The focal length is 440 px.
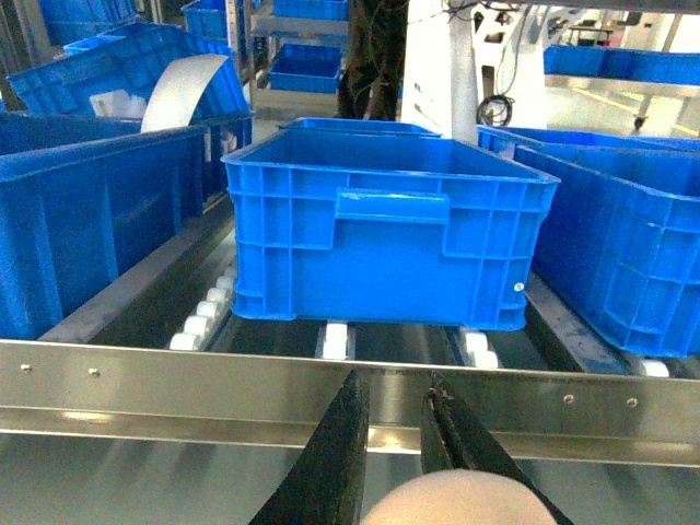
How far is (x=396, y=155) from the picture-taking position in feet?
2.674

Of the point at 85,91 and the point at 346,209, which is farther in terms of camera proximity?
the point at 85,91

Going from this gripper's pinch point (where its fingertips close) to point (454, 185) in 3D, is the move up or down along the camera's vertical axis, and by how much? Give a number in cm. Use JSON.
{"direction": "up", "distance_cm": 10.0}

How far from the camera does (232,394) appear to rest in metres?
0.380

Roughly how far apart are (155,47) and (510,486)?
0.891 m

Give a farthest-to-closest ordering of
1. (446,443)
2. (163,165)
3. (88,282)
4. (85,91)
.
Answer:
(85,91)
(163,165)
(88,282)
(446,443)

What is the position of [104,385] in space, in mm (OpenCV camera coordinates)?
(-221, 100, 378)

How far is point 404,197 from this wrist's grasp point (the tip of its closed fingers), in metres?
0.306

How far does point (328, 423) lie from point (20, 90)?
98.5 centimetres

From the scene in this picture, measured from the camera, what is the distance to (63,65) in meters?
0.767

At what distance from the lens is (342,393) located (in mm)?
92

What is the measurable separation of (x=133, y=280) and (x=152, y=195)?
0.152m

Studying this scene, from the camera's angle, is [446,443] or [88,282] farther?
[88,282]

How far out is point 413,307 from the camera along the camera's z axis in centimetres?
46.0

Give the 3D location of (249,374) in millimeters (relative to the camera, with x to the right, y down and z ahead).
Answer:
(-94, 88, 372)

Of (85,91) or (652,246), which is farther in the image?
(85,91)

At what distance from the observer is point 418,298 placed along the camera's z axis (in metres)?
0.455

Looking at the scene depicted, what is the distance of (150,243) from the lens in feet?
1.966

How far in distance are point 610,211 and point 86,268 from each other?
549 mm

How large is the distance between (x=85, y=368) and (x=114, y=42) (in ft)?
2.269

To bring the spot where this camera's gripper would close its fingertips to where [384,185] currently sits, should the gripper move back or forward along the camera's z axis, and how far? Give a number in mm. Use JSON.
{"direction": "forward", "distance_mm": 302}

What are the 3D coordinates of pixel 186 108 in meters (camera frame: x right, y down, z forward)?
(-0.284, -0.263, 0.717)

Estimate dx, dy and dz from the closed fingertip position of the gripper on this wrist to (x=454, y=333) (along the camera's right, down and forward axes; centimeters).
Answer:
(9.3, 4.7, 38.5)

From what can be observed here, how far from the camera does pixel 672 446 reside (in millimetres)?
396

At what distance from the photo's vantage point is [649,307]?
0.426m

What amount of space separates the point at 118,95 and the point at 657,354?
91.5 cm

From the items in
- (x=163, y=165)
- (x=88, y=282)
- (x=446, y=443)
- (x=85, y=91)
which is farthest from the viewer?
(x=85, y=91)
